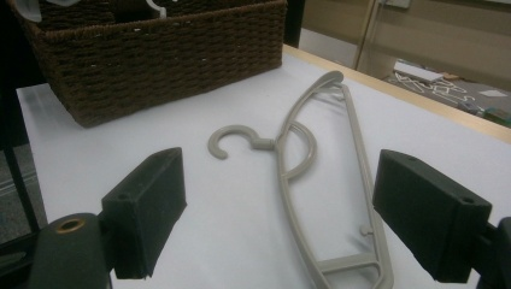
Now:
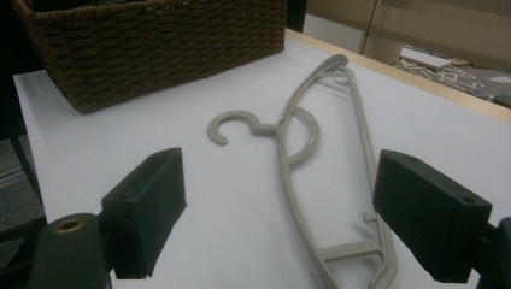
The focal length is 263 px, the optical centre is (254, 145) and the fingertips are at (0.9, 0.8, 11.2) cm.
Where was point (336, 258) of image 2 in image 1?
[335, 271]
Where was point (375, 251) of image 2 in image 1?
[372, 263]
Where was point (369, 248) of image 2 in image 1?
[366, 261]
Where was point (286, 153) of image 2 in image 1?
[284, 167]
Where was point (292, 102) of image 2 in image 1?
[290, 117]
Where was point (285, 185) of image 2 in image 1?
[284, 199]
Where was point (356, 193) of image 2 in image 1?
[353, 207]
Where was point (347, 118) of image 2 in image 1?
[343, 133]
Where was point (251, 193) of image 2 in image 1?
[251, 207]
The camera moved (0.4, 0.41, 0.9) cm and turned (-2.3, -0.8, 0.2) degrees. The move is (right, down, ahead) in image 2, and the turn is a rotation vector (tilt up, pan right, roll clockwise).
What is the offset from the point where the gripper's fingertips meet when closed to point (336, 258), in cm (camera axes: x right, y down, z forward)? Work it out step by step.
In image 1: (335, 271)
Lens distortion: small
With the camera's turn undone = (335, 271) rotated by (2.3, 0.8, -0.2) degrees = (338, 258)
Shift in x = 338 - 336 = 2 px, too small to triangulate
Estimated depth ≈ 19.3 cm
Right of the camera = (x - centre x) · depth / focal length = (336 - 254) · 19.3 / 263 = 6.0 cm
Down from the camera = (y - centre y) · depth / focal length = (258 - 145) · 19.3 / 263 = 8.3 cm
Offset = (right, down, depth) - fingertips = (6.0, 8.3, 19.3) - (0.9, 0.8, 11.2) = (5.1, 7.5, 8.1) cm
Between the fingers? no
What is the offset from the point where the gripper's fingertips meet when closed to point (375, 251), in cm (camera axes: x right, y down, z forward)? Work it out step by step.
In image 1: (372, 263)
Lens distortion: small
With the camera's turn undone = (372, 263) rotated by (2.3, 0.8, -0.2) degrees = (375, 251)
Shift in x = 375 - 375 = 0 px, too small to triangulate
Estimated depth ≈ 19.1 cm
Right of the camera ≈ 8.9 cm
Down from the camera ≈ 7.8 cm
Offset = (right, down, depth) - fingertips = (8.9, 7.8, 19.1) - (0.9, 0.8, 11.2) = (8.0, 7.0, 7.9) cm
Between the fingers? no
